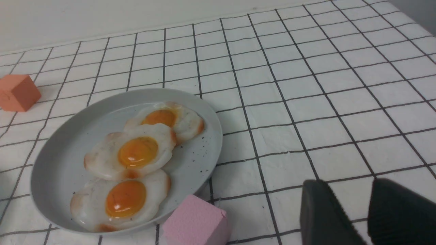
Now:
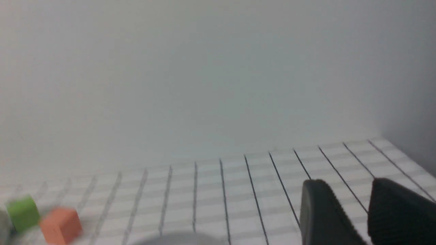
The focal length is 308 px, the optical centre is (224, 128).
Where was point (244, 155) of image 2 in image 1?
[220, 19]
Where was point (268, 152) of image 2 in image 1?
[247, 14]
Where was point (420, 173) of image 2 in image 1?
[409, 28]
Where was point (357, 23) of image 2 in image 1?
out of view
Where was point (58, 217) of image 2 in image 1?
[9, 81]
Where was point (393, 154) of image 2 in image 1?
[383, 11]
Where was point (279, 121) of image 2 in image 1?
out of view
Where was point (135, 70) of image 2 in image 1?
out of view
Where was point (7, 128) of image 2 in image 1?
out of view
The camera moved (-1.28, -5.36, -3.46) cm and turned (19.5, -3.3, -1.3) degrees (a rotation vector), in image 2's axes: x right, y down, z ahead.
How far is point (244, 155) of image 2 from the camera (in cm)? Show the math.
Same point in image 1: (220, 19)
Lens distortion: small
Without the rotation = (220, 19) rotated by (-19.5, 3.3, 1.3) degrees = (239, 128)
Disparity in y = 128 - 155 = -27 px
Pixels from centre = 128 - 128 = 0 px
Depth = (focal length × move down - pixels from centre × move ahead) / disparity = (308 × (-5.36) - 0 × (-3.46)) / (-27) = (-1650.88 - 0) / (-27) = -1650.88 / (-27) = 61.1 cm
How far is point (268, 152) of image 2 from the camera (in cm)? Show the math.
Same point in image 1: (247, 14)
Lens distortion: small
Without the rotation = (247, 14) rotated by (-19.5, 3.3, 1.3) degrees = (264, 124)
Disparity in y = 124 - 152 = -28 px
Pixels from centre = 124 - 128 = -4 px
Depth = (focal length × move down - pixels from centre × move ahead) / disparity = (308 × (-5.36) - (-4) × (-3.46)) / (-28) = (-1650.88 - 13.84) / (-28) = -1664.72 / (-28) = 59.5 cm
